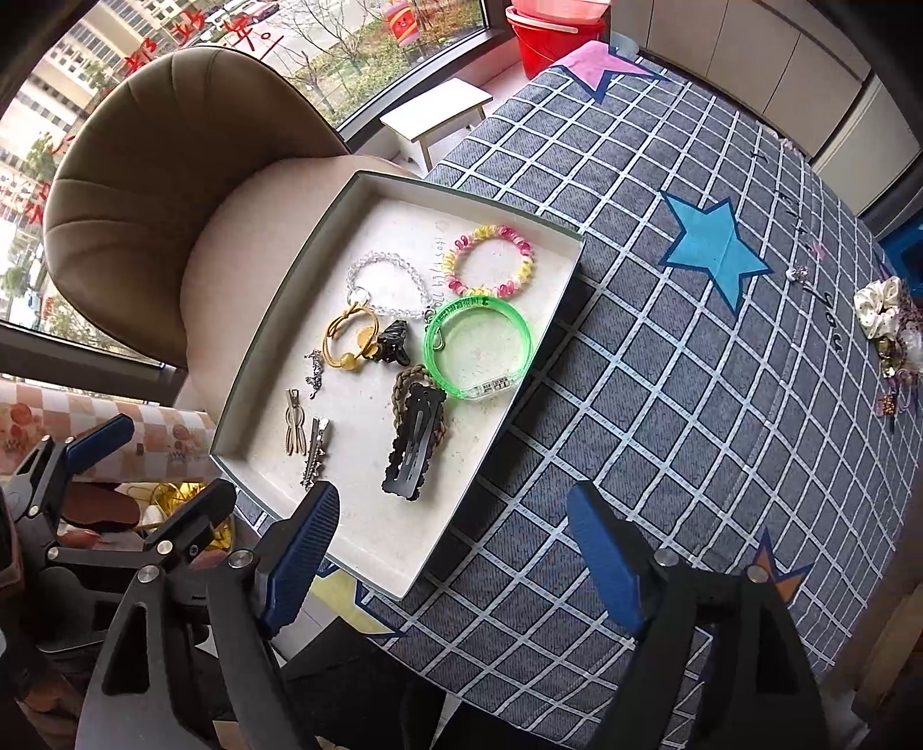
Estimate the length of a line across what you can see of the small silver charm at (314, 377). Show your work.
Actual size ≈ 3.9 cm
Edges: (314, 349), (314, 396)
Size in pixels = 396 - 349 = 47 px
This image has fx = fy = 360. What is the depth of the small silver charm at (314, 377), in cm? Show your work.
Distance from the camera = focal length * actual size / size in pixels = 360 * 3.9 / 47 = 29.9 cm
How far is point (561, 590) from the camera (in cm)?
23.0
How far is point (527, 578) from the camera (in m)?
0.236
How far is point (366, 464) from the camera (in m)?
0.264
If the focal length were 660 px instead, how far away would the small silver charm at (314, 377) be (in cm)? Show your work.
Distance from the camera = focal length * actual size / size in pixels = 660 * 3.9 / 47 = 54.8 cm
